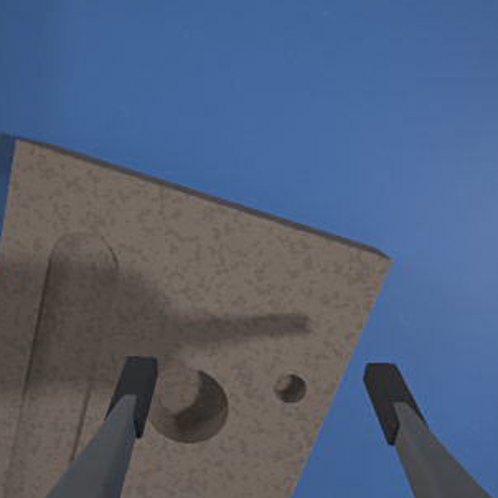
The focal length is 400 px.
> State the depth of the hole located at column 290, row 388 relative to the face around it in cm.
0.7 cm
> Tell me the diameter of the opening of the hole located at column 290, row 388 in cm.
1.3 cm
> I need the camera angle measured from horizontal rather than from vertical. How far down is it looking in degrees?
78°
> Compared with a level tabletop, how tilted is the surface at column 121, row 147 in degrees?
0°
